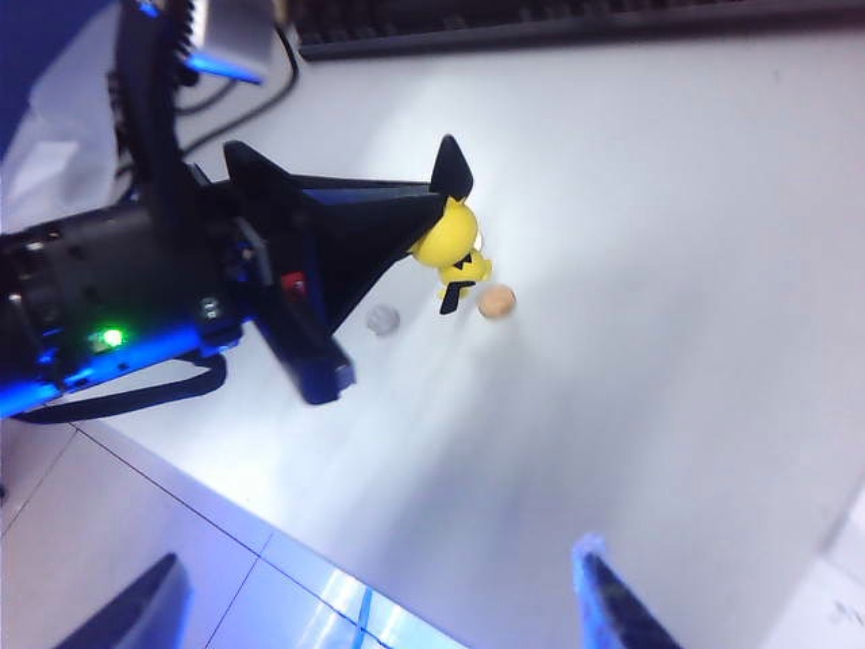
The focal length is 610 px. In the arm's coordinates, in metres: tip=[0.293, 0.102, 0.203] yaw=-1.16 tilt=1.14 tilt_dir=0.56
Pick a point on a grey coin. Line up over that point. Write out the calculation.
Grey coin: at (383, 319)
Spot straight below the gripper: below the picture
Error right in the picture ≈ -0.084 m
Error up in the picture ≈ 0.164 m
Picture right, in the arm's axes = (cos(yaw), sin(yaw)) = (cos(-1.16), sin(-1.16)) = (0.399, -0.917)
Picture up, in the arm's axes = (-sin(yaw), cos(yaw)) = (0.917, 0.399)
Move = error right × picture right + error up × picture up = -0.084 × (0.399, -0.917) + 0.164 × (0.917, 0.399) = (0.117, 0.142) m
Target = tip + move = (0.293, 0.102) + (0.117, 0.142) = (0.410, 0.244) m
Length of the move = √(0.117² + 0.142²) = 0.184 m
Lined up already (within 0.02 m)? 0.184 ≥ 0.02, so no
